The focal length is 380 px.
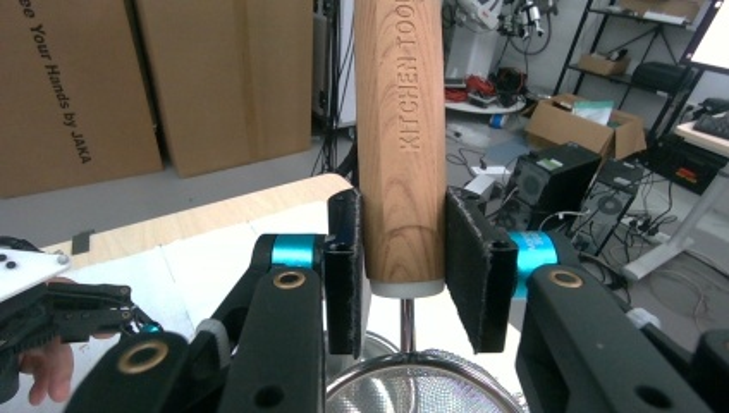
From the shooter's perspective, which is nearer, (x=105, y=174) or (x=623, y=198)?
(x=623, y=198)

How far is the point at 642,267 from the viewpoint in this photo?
150.6 centimetres

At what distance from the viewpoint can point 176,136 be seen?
1724mm

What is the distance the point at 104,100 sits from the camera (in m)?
1.557

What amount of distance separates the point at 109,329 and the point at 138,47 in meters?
1.693

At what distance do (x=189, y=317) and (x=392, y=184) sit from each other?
1.387ft

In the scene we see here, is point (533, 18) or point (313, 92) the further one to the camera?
point (533, 18)

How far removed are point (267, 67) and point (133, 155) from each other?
756mm

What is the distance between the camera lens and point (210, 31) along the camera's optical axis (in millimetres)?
1580

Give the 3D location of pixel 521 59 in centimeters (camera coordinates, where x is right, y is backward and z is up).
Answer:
(138.8, -327.1, 129.0)

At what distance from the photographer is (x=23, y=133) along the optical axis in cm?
146.1

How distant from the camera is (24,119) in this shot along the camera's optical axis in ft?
4.730

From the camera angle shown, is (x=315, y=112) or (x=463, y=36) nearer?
(x=315, y=112)

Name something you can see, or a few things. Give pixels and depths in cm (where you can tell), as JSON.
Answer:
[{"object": "wooden handle", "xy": [399, 147], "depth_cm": 9.6}, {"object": "mesh bowl", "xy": [425, 388]}]

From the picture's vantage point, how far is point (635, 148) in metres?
2.387

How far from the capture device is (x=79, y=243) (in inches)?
21.28

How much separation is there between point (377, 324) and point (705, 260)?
199.8 centimetres

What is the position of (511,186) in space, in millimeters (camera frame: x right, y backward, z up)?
(664, -1680, 87)
